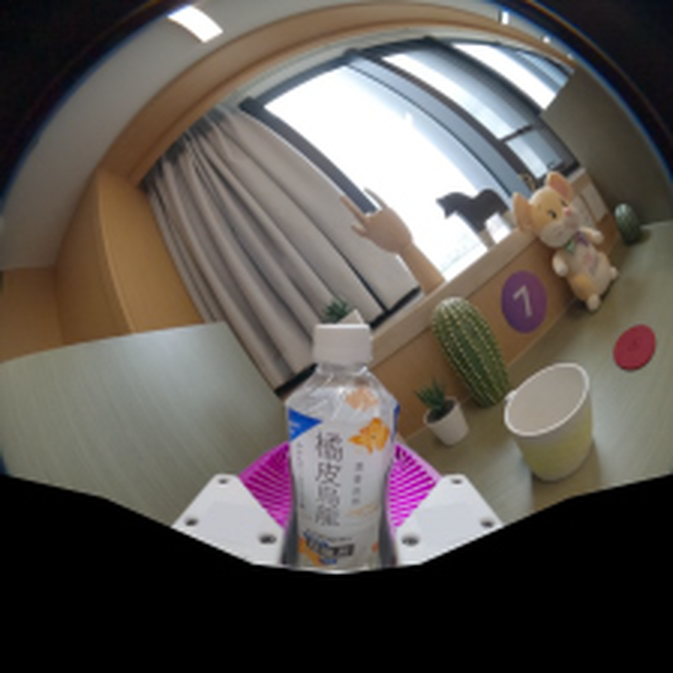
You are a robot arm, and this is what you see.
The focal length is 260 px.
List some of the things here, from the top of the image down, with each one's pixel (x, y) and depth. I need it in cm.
1. black horse figurine: [476, 211]; 46.3 cm
2. wooden hand model: [386, 229]; 51.8 cm
3. gray curtain: [259, 238]; 75.5 cm
4. purple round sign: [524, 295]; 40.0 cm
5. small potted succulent: [338, 310]; 47.1 cm
6. green cactus: [464, 334]; 34.3 cm
7. small potted succulent: [446, 419]; 34.2 cm

